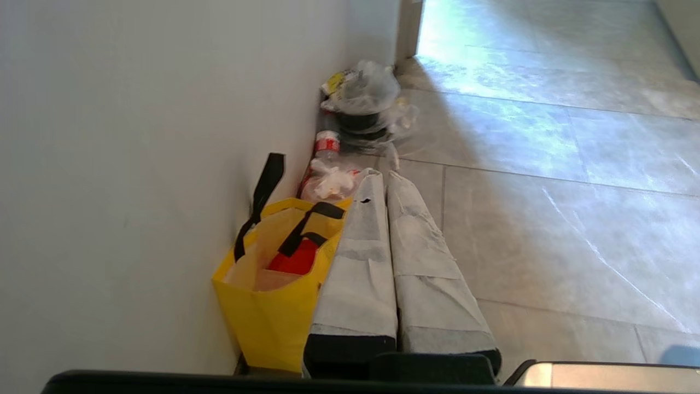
<question>How far into the scene is the spot at pixel 338,80, counting from the camera?
A: 101 cm
B: 451 cm
C: 213 cm</question>
<answer>A: 101 cm</answer>
<question>Between the spot at pixel 18,45 and the tote at 268,306, how far is it?
A: 63 cm
B: 39 cm</question>
<answer>B: 39 cm</answer>
<question>Is the tote at 268,306 more than 31 cm from where the picture was taken?
A: Yes
B: No</question>
<answer>A: Yes</answer>
<question>Looking at this photo, what's the depth of the spot at pixel 252,368?
A: 33 cm
B: 143 cm
C: 68 cm
D: 16 cm</question>
<answer>C: 68 cm</answer>
<question>What's the range from the camera to the spot at pixel 572,98?
A: 127 cm
B: 239 cm</question>
<answer>A: 127 cm</answer>
<question>Which is farther from the spot the photo was taken from, the spot at pixel 607,252 or the spot at pixel 18,45?
A: the spot at pixel 607,252
B: the spot at pixel 18,45</question>
<answer>A: the spot at pixel 607,252</answer>
